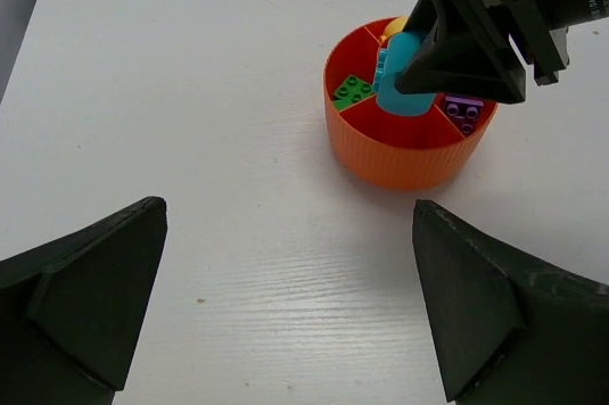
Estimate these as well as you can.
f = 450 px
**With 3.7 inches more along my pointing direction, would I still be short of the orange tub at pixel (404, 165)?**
Yes

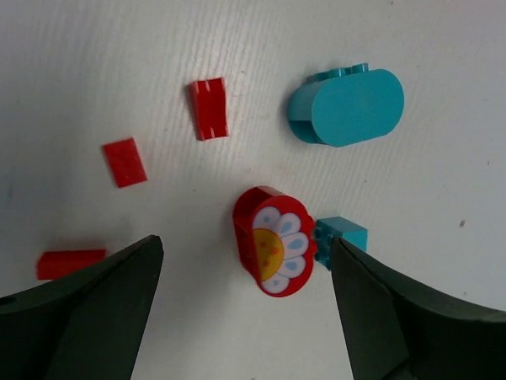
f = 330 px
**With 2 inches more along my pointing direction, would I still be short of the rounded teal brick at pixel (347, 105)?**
Yes

